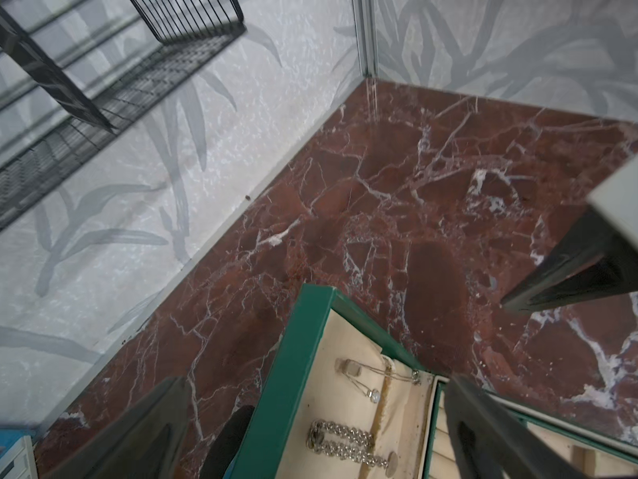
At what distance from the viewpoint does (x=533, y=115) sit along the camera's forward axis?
464mm

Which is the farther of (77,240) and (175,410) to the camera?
(77,240)

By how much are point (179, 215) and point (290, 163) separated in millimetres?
234

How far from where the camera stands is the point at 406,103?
0.56 metres

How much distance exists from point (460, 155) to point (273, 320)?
395 mm

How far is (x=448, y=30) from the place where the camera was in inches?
21.15

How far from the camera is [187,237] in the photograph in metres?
0.49

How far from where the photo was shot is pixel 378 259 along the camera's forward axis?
0.40 meters

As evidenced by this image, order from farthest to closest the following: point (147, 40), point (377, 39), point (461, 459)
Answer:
1. point (377, 39)
2. point (147, 40)
3. point (461, 459)

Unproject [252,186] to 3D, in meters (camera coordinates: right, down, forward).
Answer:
(-0.141, -0.105, 0.562)

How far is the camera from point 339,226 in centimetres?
44.4

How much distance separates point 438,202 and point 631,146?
271mm

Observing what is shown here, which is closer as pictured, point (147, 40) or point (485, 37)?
point (147, 40)

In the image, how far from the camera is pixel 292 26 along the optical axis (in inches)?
19.67

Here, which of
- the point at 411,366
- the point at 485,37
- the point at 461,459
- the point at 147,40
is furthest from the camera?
the point at 485,37

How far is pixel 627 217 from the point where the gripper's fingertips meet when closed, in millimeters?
107

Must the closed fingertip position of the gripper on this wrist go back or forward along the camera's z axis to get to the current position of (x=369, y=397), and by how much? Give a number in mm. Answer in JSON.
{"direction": "forward", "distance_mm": 125}

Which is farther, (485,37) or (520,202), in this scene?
(485,37)

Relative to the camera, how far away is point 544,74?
49.5 cm

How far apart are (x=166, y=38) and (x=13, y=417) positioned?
1.773 feet

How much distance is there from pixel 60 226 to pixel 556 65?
81.2cm

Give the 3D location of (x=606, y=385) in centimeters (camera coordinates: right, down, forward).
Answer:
(28.2, 13.4, 27.0)

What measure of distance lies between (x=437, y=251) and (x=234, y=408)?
0.33m

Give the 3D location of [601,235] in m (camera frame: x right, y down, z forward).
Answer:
(0.145, -0.002, 0.141)

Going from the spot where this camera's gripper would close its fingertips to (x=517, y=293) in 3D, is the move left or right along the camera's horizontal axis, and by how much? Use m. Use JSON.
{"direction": "right", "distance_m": 0.127}

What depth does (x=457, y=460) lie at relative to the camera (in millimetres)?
91

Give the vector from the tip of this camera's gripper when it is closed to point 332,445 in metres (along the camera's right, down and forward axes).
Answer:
(0.011, 0.079, 0.085)
